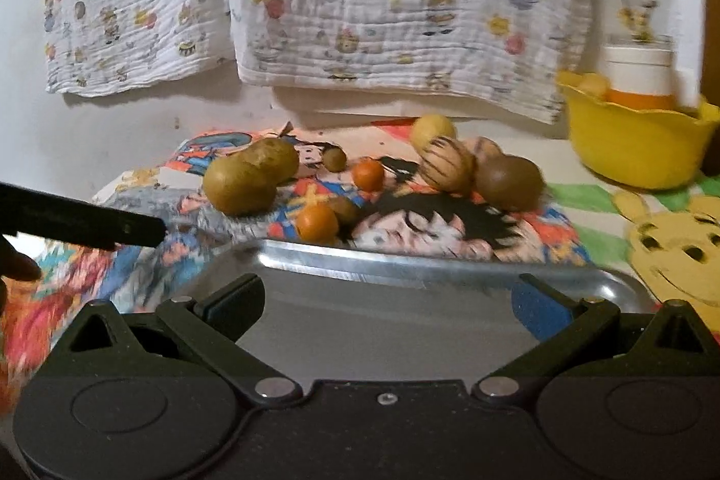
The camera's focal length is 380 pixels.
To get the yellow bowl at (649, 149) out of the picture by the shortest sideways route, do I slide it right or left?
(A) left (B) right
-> (B)
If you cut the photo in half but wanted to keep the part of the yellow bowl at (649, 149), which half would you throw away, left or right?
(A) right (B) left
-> (B)
